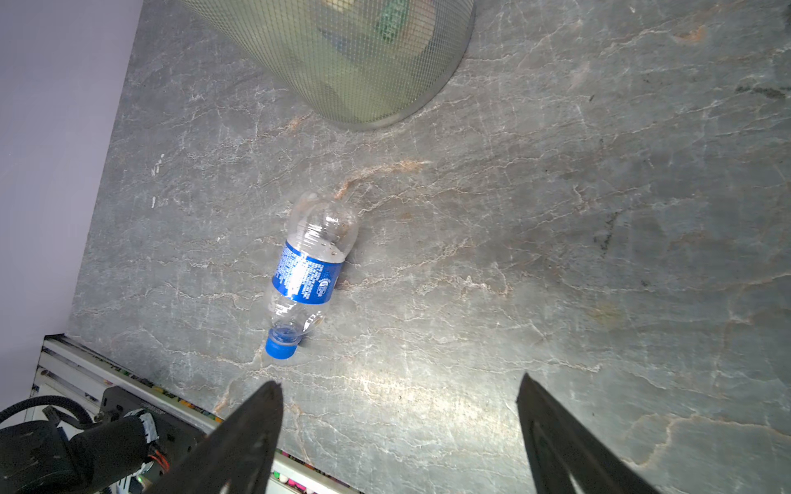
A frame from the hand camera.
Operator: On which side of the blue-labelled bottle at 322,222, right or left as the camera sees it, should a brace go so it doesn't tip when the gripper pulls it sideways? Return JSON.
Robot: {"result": "right"}
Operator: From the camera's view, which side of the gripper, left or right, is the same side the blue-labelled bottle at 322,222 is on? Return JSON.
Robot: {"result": "left"}
